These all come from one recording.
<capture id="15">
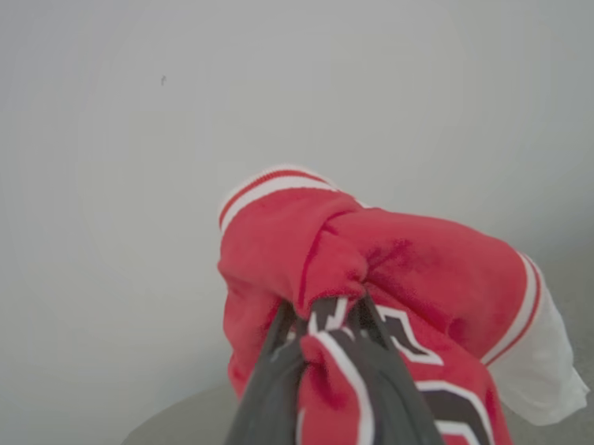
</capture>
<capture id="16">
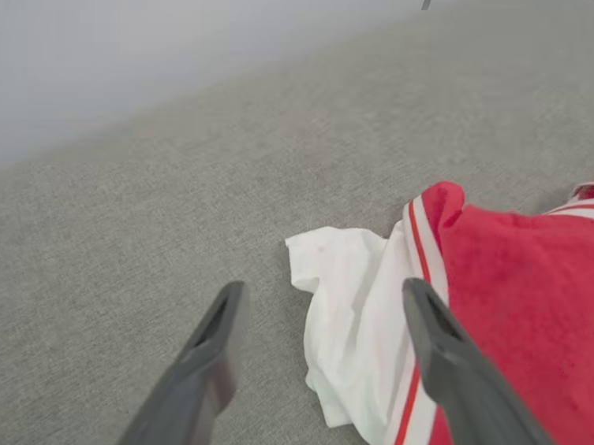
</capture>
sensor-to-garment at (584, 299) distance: 6 in
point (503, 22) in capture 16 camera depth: 17 in
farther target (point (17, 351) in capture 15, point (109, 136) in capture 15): Point (17, 351) in capture 15
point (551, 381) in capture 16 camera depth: 6 in
